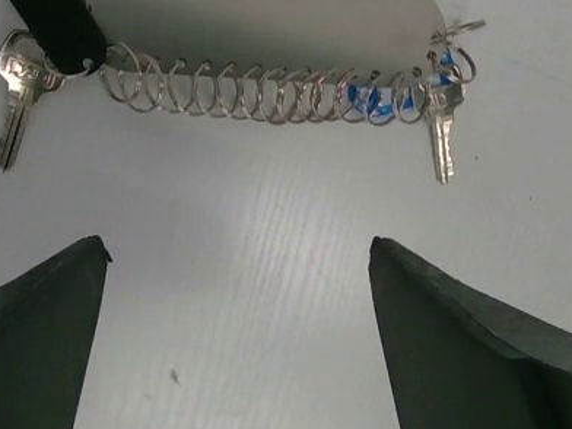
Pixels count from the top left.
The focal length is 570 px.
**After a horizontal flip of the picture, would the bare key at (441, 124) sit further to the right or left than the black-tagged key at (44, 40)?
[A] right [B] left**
B

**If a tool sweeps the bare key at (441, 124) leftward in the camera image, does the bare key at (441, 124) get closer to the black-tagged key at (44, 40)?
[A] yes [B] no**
A

